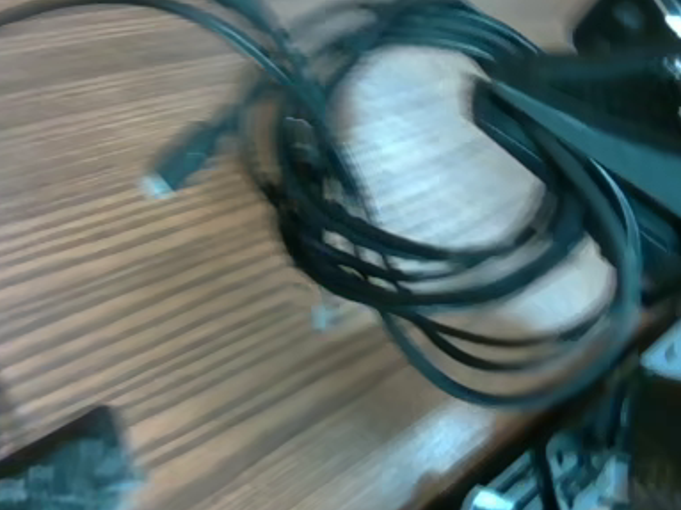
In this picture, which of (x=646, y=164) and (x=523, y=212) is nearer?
(x=646, y=164)

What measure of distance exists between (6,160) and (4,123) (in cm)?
1.4

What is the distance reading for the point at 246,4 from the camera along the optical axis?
0.268 metres

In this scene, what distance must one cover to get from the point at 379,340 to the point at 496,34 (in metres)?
0.188

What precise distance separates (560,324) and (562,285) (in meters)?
0.028

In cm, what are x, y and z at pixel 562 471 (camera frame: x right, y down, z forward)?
(14.4, 14.0, 36.6)

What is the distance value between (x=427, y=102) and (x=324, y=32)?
73 mm

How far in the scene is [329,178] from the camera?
0.532ft

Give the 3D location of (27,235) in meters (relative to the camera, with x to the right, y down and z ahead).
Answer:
(-0.119, -0.008, 0.228)

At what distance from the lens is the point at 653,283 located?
0.190 meters

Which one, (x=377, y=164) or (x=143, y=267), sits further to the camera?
(x=377, y=164)

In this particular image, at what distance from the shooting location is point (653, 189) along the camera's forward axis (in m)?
0.155

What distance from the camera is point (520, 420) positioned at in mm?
380

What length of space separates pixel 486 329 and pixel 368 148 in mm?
140

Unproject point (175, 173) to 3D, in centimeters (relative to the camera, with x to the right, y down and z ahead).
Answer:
(-7.1, -3.6, 25.5)

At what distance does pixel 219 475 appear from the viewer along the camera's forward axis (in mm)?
273

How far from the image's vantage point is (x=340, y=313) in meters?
0.304

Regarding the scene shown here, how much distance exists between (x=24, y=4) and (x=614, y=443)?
41.9 cm

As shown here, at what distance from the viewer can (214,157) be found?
264 millimetres

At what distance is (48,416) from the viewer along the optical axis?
23.5 centimetres

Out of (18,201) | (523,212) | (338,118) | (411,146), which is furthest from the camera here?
(523,212)

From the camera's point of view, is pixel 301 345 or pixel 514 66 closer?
pixel 514 66

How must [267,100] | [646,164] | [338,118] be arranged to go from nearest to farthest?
[646,164]
[267,100]
[338,118]
